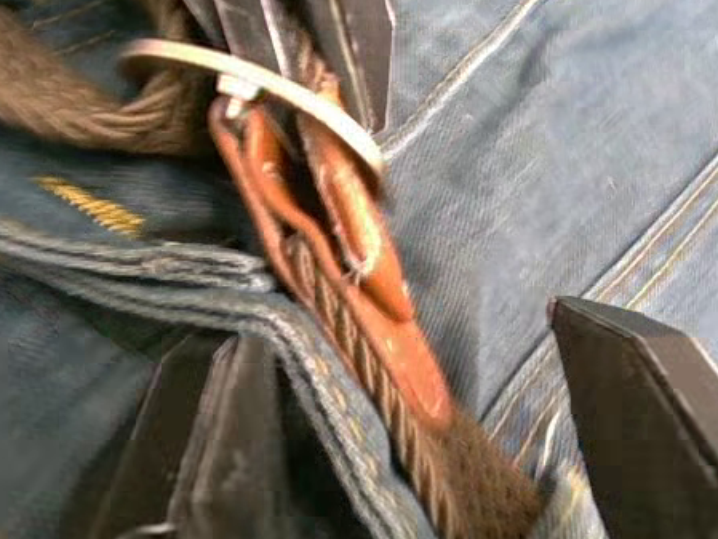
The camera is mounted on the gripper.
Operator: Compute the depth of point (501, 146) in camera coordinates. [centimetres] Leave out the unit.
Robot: 15.8
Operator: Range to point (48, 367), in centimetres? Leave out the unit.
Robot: 10.3
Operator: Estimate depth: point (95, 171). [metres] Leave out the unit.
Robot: 0.116
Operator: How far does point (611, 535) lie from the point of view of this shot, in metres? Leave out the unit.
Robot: 0.080
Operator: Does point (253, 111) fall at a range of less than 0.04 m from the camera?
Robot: Nope.
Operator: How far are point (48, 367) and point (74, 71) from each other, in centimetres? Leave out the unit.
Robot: 6.0
